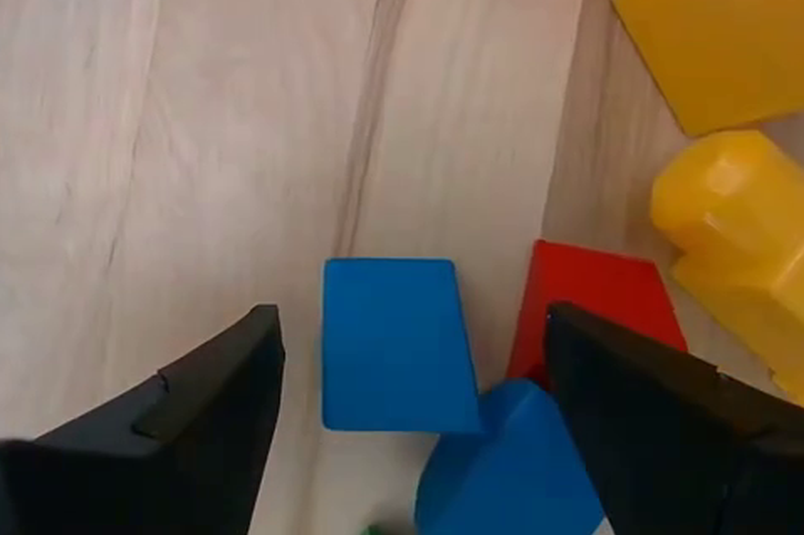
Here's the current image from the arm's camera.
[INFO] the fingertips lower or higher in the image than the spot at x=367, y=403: higher
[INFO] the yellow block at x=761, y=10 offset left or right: 61 mm to the right
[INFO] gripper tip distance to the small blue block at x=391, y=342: 13 mm
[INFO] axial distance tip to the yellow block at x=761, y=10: 8 mm
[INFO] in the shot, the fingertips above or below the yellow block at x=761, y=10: below
